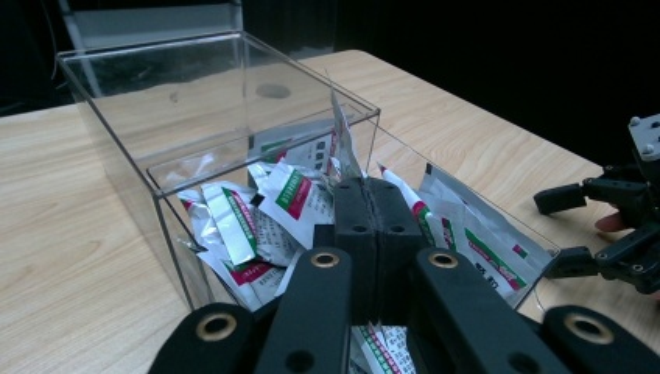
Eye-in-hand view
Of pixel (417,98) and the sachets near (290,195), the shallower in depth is the sachets near (290,195).
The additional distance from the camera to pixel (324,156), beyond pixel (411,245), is 6.0 inches.
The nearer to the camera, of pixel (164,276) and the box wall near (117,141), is the box wall near (117,141).
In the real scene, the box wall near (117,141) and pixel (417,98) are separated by 16.8 inches, point to point.
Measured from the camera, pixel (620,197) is 11.0 inches away.
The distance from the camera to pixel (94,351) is 7.9 inches.
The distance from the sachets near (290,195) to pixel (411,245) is 3.9 inches.
